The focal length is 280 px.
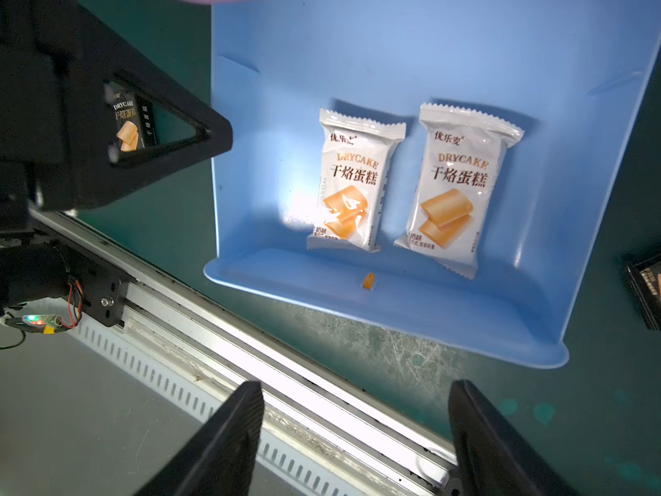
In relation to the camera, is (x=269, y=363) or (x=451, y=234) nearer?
(x=451, y=234)

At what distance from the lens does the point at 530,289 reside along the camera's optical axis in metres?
0.182

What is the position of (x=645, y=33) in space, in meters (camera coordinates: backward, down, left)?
(-0.119, -0.091, -0.143)

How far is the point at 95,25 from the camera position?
0.100 metres

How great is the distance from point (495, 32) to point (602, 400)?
28.3 cm

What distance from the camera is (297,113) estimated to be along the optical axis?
8.35 inches

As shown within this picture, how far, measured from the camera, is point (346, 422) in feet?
0.959

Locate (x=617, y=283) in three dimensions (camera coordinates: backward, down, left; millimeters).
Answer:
(-212, 26, -229)

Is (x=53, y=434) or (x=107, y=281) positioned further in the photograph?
(x=53, y=434)

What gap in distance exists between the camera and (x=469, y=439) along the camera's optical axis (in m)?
0.080

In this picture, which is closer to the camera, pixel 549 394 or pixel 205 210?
pixel 549 394

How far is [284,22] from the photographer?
197mm

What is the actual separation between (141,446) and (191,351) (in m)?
0.159

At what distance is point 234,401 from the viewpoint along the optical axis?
0.084m

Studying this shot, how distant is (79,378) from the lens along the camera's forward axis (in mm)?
395

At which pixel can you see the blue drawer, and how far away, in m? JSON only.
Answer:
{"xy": [288, 65], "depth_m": 0.204}

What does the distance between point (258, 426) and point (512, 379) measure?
243mm

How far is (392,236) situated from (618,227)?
0.583ft
